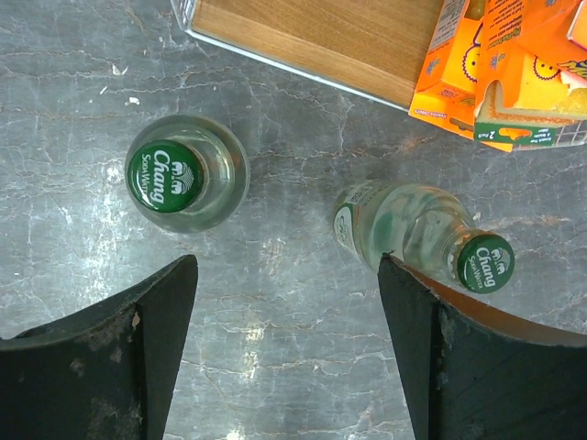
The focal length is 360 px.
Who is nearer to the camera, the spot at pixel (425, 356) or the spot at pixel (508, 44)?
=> the spot at pixel (425, 356)
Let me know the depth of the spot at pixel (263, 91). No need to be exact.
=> 291 millimeters
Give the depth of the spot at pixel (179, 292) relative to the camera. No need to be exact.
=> 127 millimeters
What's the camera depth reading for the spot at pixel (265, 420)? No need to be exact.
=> 332 millimeters
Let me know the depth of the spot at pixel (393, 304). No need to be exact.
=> 130 millimeters
